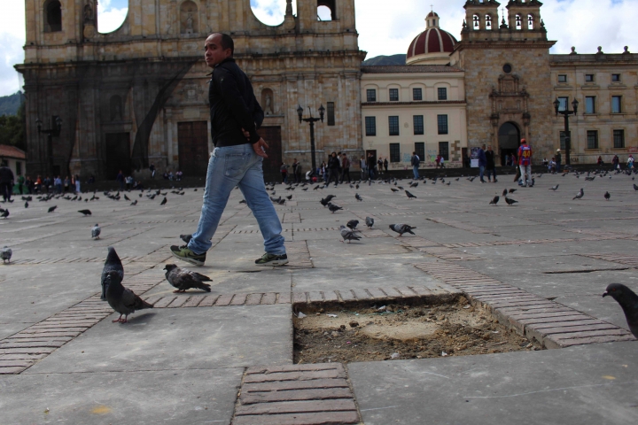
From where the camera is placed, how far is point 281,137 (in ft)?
148

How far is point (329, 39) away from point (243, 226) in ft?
128

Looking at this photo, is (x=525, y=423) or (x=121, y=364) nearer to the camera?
(x=525, y=423)

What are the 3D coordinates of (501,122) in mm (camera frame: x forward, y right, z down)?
(50969, 15659, -7734)

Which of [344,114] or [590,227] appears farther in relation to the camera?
[344,114]

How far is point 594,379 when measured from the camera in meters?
1.93

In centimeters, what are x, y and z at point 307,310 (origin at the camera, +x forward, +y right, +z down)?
(325, -6, 54)

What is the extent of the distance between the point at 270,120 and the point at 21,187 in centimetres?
1772

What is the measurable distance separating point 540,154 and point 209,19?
29640 millimetres

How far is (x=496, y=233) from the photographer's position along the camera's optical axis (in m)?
6.61

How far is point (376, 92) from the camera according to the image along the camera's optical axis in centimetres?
4991

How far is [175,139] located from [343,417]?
4509 cm

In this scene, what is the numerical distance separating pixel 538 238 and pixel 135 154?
134 ft

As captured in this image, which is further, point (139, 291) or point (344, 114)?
point (344, 114)

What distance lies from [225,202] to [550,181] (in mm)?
20564

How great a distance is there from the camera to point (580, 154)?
178 feet

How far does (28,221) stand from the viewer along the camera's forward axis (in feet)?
37.7

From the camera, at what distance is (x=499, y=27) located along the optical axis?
168 ft

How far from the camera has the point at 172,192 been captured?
24.4m

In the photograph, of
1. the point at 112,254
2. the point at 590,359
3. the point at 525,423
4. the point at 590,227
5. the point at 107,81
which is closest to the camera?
the point at 525,423

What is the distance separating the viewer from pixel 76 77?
44.5m

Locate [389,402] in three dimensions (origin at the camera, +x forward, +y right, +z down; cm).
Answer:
(183, 22, 59)

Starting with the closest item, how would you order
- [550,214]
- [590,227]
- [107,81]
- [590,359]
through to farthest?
[590,359], [590,227], [550,214], [107,81]
